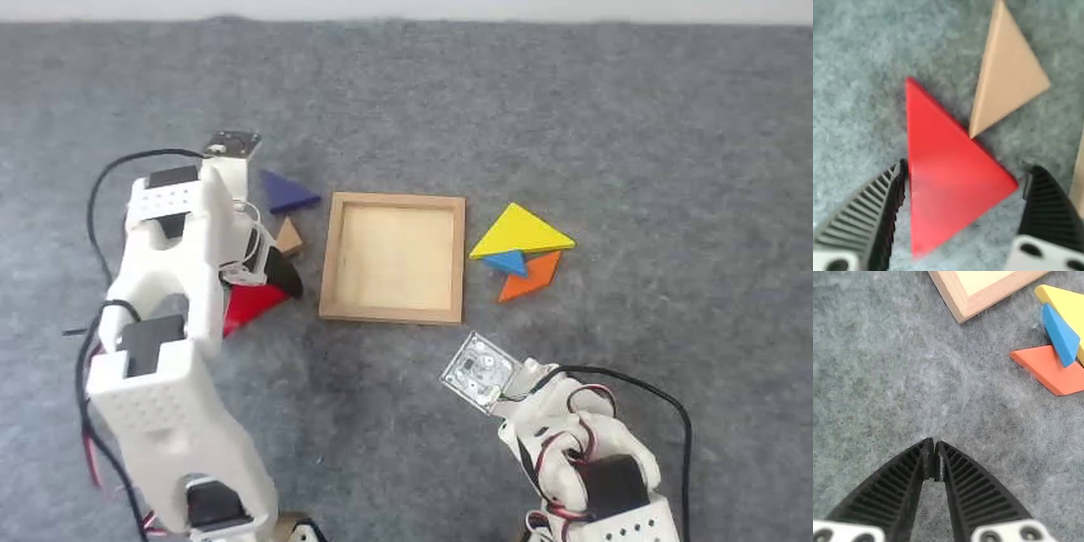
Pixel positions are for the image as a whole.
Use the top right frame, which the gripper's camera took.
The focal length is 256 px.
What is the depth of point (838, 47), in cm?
8.9
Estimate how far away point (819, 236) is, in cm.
8.1
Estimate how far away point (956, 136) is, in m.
0.10
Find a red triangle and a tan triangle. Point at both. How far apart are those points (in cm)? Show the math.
Red triangle: at (947, 180), depth: about 11.2 cm
Tan triangle: at (1007, 73), depth: about 8.9 cm
Offset in the image plane: about 4.5 cm
Depth offset = 11.2 - 8.9 = 2.3 cm
Total distance = sqrt(offset in the image plane^2 + depth offset^2) = sqrt(4.5^2 + 2.3^2) = 5.1 cm
